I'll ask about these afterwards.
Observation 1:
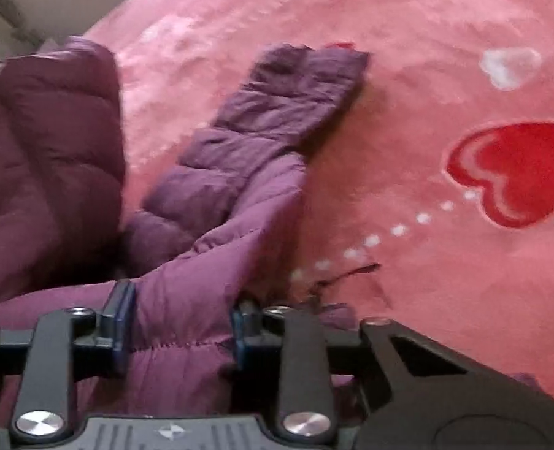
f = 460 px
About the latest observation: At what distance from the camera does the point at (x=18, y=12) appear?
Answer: 213.5 cm
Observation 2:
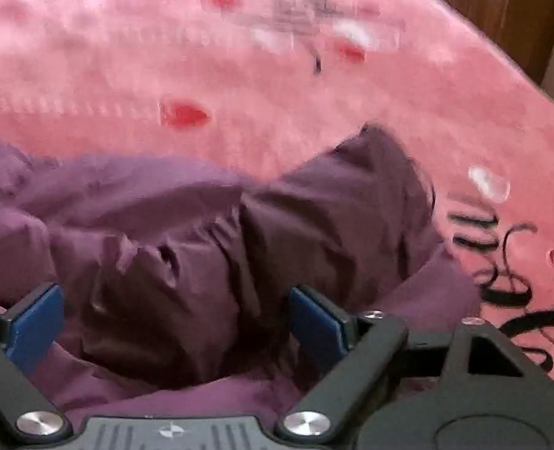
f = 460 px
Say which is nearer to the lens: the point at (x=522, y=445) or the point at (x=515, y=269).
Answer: the point at (x=522, y=445)
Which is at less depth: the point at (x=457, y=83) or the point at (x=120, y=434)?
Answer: the point at (x=120, y=434)
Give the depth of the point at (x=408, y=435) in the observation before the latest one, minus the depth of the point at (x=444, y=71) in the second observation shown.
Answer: -56.2 cm
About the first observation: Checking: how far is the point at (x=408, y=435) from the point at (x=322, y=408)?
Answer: 1.5 cm
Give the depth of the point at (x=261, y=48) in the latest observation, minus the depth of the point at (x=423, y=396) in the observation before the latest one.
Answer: 53.1 cm
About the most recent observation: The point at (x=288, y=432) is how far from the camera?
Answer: 6.4 cm
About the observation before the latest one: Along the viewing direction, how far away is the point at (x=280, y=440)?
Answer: 6.1 cm
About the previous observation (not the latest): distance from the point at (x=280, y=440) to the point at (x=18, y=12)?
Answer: 283.7 cm
